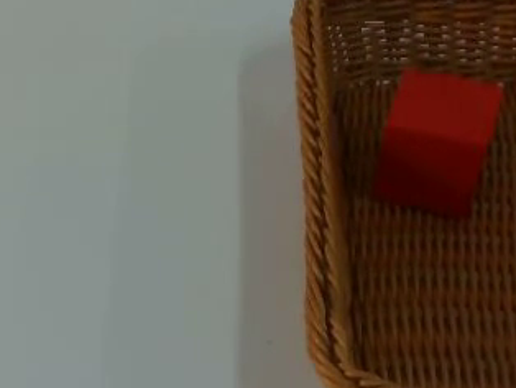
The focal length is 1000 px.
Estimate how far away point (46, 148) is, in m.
0.572
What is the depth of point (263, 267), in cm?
51.8
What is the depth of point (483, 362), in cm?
46.7
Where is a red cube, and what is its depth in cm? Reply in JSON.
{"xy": [444, 114], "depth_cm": 49.3}
